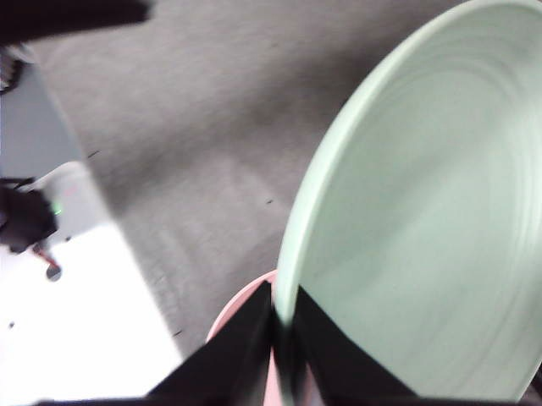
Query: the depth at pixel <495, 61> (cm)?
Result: 14.2 cm, roughly.
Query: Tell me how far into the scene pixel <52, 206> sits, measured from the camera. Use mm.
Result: Roughly 425 mm.
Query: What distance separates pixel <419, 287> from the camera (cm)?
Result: Depth: 16.7 cm.
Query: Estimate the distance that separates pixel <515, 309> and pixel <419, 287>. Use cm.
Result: Approximately 7.9 cm.
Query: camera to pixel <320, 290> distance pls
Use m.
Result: 0.129 m.
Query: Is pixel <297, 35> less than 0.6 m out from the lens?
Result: yes
